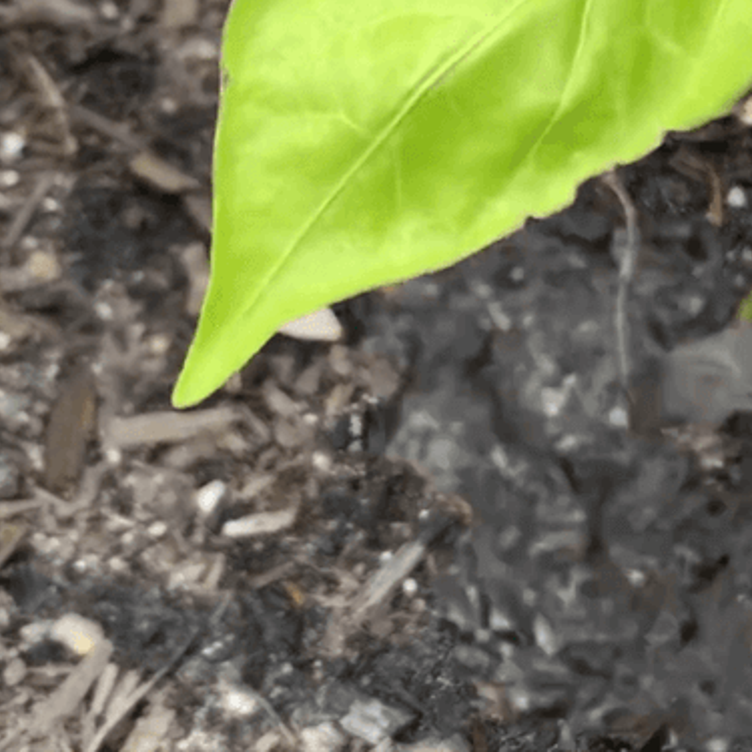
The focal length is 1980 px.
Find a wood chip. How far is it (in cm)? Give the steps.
Location: (169, 426)
Opposite edges: (107, 436), (239, 416)
Span in the image = √((239 - 107)² + (436 - 416)²) = 134 px
Physical span ≈ 3.5 cm
Depth = focal length · physical span / span in the image = 1980 · 3.5 / 134 = 51.7 cm
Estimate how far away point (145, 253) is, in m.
0.524
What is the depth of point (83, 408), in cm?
51.7
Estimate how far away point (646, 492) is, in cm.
52.4
